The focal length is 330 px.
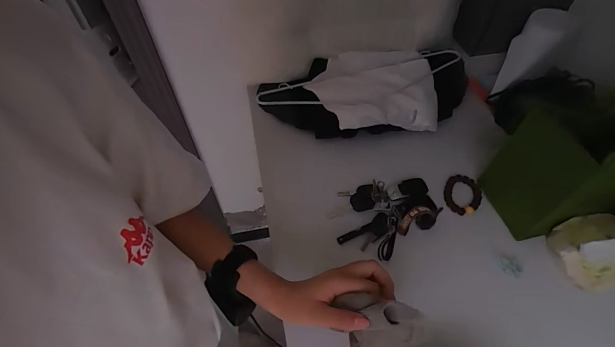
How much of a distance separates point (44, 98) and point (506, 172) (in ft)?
1.98

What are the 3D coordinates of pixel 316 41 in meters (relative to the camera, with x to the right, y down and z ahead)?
(0.017, -0.267, 0.674)

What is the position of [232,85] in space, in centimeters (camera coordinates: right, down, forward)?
(-17.7, -20.9, 79.0)

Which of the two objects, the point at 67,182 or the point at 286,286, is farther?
the point at 286,286

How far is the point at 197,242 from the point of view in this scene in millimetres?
380

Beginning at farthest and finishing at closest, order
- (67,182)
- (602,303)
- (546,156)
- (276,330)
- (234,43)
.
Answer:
(276,330) → (234,43) → (602,303) → (546,156) → (67,182)

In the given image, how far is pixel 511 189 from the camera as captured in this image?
54.0cm

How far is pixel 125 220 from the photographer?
23.8 centimetres

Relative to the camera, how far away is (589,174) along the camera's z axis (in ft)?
1.42

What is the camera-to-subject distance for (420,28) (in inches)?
29.59

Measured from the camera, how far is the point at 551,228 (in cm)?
55.2

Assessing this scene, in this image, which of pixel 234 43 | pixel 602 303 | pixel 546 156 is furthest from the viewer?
pixel 234 43

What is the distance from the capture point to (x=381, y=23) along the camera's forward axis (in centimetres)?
72.9

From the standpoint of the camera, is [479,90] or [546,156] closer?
[546,156]

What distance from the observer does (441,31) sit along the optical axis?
30.88 inches

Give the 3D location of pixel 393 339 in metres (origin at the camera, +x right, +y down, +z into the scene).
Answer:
(0.091, 0.176, 0.352)

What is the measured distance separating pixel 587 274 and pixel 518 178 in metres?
0.17

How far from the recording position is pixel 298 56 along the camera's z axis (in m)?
0.71

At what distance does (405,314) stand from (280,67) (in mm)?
591

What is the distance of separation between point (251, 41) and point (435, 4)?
409 mm

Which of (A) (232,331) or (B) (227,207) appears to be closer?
(A) (232,331)

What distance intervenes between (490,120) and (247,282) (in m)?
0.60

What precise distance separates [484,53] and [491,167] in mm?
341
